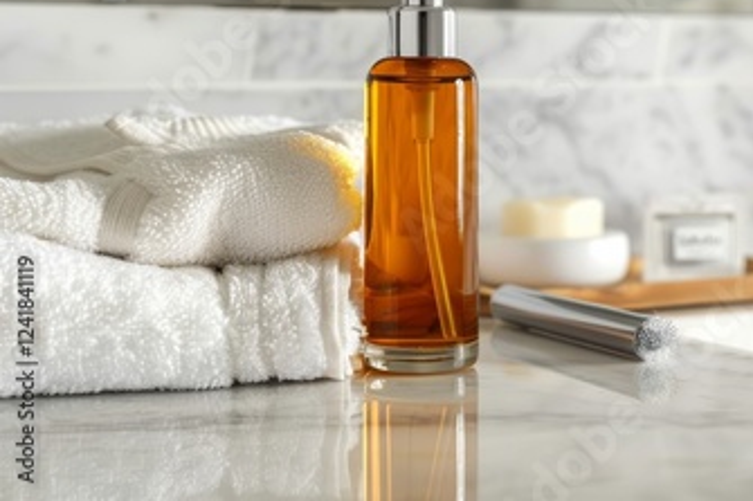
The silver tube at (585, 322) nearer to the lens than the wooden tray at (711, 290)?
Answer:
Yes.
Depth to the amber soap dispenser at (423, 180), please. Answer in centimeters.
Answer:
109.8
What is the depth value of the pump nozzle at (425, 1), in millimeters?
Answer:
1102
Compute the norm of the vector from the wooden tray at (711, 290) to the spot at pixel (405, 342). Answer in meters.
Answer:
0.341
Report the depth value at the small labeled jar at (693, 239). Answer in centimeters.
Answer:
141.9
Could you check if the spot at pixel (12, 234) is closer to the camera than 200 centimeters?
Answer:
Yes.
